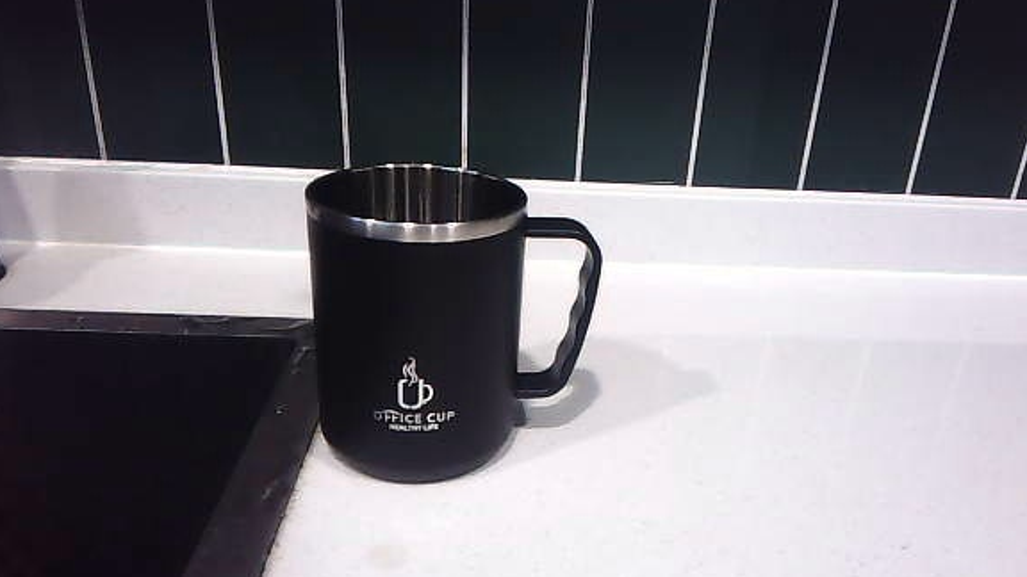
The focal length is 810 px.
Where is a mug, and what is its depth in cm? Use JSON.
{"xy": [414, 243], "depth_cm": 28.3}
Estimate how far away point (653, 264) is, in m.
0.567
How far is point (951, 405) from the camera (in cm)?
41.4
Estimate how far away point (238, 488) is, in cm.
31.1
